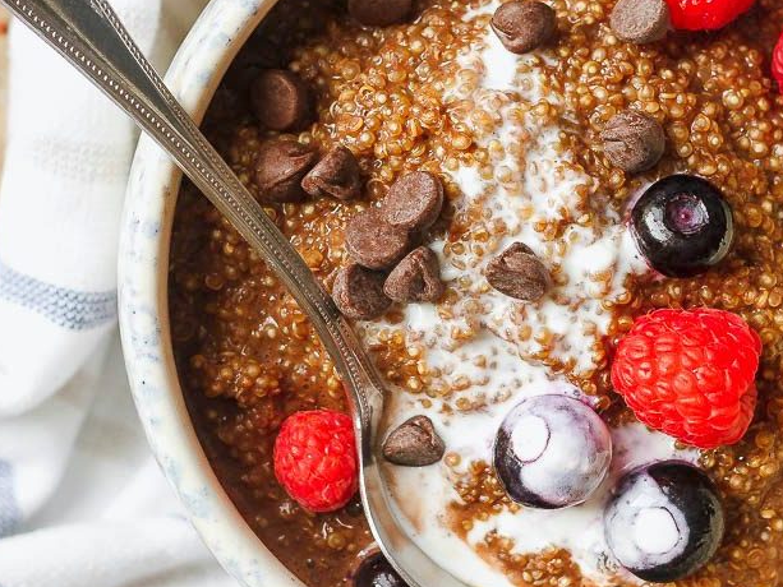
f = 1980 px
Operator: For my lab report, what is the width of the frosted blueberry at (552, 451)? (Unit: cm) Number only.
Robot: 1.6
Operator: Measured side to side, is the blueberry at (663, 521) larger than 2.8 cm?
Robot: No.
Operator: From this photo, how wide is the fresh raspberry at (690, 374)? (Unit: cm) Number only.
Robot: 1.9
Operator: Next, the distance between the dark chocolate chip at (519, 273) and the blueberry at (663, 521). (Unit: cm) Number only.
Robot: 3.9
Operator: How much distance separates the camera from the fresh raspberry at (690, 374)? (Unit: cm) Number only.
Robot: 25.4
